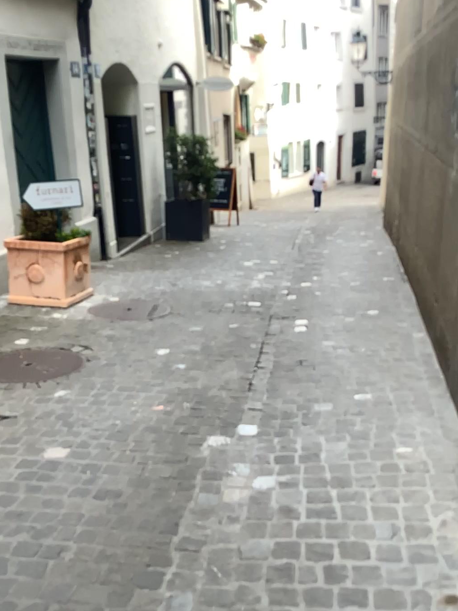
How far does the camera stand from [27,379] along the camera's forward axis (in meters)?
4.26

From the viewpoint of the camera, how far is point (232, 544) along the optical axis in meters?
2.54

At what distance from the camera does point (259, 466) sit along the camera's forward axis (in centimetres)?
312

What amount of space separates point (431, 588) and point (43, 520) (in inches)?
56.7

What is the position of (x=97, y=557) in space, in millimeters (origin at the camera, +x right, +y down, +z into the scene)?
(-459, 884, 2464)

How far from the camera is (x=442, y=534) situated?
2516mm

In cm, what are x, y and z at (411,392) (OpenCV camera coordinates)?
(101, 48, 387)

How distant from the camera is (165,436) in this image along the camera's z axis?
3462 mm

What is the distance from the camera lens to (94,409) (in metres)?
3.79

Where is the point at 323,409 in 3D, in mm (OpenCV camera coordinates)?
(502, 551, 3713)

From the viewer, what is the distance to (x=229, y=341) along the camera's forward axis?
16.1 ft

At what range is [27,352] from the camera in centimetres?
476

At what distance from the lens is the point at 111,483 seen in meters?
2.99
